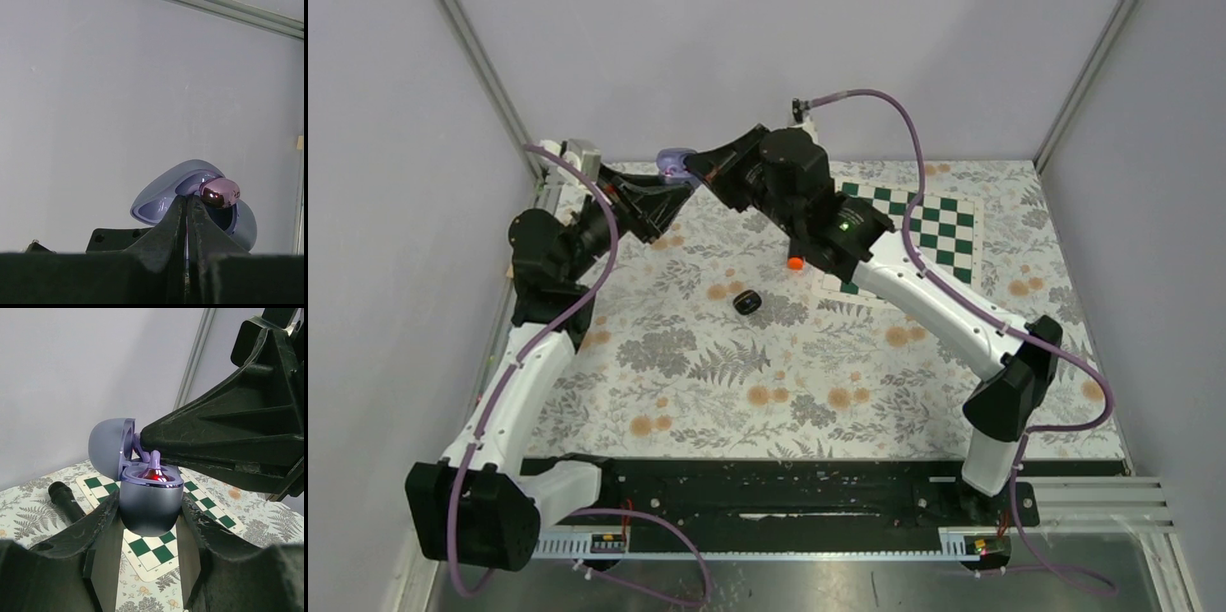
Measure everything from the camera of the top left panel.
the tiny shiny pinkish-lilac earbud at <220, 193> camera range:
14.1 cm
the tiny shiny pinkish-lilac earbud at <220, 193> width (real):
1.9 cm
